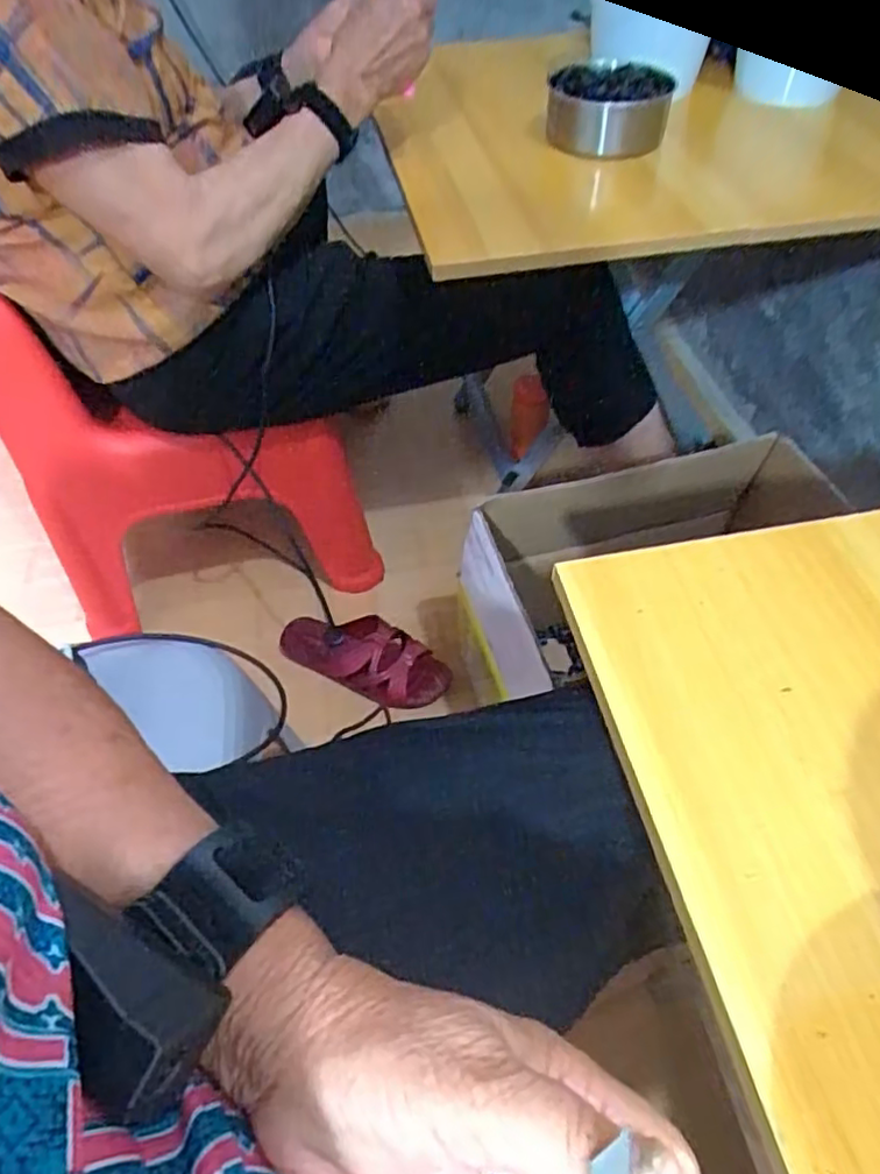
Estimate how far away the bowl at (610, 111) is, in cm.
81.6
